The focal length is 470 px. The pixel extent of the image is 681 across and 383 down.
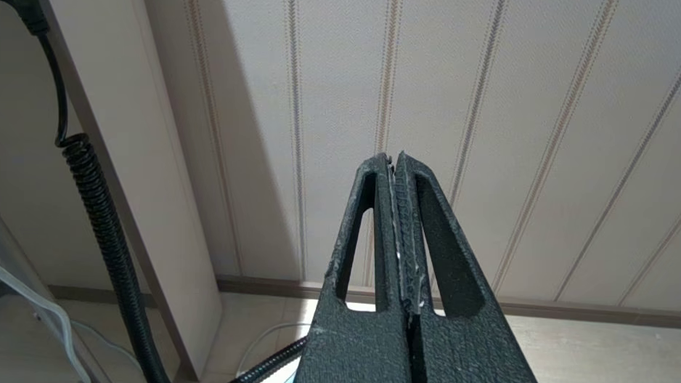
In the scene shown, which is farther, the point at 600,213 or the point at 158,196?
the point at 600,213

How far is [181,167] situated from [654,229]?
75.5cm

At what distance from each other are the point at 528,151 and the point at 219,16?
0.461 metres

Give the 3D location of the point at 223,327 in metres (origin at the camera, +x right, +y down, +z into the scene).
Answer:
(-0.221, 0.255, 0.883)

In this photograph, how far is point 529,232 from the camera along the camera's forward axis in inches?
30.24

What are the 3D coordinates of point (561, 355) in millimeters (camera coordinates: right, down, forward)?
(406, 300, 842)

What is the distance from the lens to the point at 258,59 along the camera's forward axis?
0.613 m

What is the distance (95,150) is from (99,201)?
0.053 m

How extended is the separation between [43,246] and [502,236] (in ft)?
2.683

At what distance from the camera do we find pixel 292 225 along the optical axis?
0.813 meters

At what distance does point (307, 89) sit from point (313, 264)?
36.5cm

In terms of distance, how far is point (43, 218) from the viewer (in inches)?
31.69

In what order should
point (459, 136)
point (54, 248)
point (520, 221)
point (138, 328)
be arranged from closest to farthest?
point (138, 328)
point (459, 136)
point (520, 221)
point (54, 248)

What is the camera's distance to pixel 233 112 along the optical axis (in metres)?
0.672

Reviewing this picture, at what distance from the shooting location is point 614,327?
2.883 ft

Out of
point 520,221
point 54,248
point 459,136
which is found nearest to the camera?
point 459,136

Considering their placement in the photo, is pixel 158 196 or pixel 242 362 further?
pixel 242 362

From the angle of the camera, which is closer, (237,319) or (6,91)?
(6,91)

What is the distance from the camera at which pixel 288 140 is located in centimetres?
69.6

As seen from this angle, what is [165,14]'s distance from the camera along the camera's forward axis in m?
0.582

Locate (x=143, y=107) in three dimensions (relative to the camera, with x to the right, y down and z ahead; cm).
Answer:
(-23.1, -9.9, 54.8)

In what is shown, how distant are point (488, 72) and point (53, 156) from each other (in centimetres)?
64.9

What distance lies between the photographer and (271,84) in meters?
0.636
